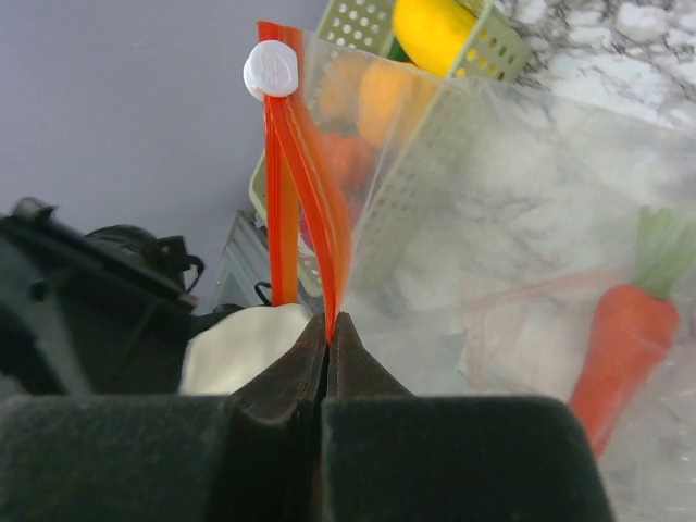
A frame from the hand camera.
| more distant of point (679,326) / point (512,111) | point (512,111) |
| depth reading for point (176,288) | 8.2 inches |
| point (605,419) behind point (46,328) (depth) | 5.3 inches |
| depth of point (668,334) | 10.5 inches |
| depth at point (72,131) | 21.2 inches |
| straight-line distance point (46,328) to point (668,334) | 13.2 inches |
